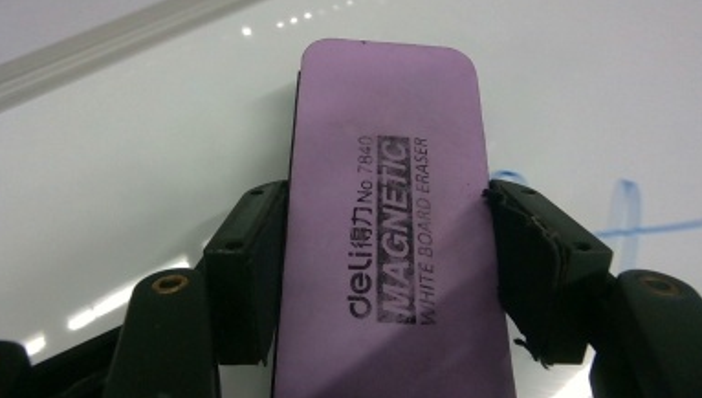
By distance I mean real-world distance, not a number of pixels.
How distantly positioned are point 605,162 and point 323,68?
107 millimetres

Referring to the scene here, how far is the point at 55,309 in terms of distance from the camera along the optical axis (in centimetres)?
10.9

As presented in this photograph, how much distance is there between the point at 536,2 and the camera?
0.545 ft

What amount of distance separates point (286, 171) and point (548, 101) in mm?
100

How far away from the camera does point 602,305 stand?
6.5cm

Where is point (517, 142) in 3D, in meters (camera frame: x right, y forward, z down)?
(0.059, 0.140, -0.020)

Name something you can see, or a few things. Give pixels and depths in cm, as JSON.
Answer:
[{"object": "purple whiteboard eraser", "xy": [393, 226], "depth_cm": 8.5}]

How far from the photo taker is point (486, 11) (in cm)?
16.2

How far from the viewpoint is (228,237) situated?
0.232ft

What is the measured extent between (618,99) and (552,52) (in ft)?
0.100

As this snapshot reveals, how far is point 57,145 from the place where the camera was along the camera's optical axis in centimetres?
12.7

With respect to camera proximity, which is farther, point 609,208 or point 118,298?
point 609,208

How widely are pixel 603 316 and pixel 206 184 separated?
0.109m

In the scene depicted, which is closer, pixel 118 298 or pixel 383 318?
pixel 383 318

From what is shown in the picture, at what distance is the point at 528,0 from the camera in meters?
0.166

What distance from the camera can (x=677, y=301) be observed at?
0.197ft

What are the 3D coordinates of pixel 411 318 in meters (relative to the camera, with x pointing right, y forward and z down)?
(0.012, 0.079, 0.024)

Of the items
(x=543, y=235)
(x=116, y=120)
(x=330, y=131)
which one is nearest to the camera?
(x=543, y=235)
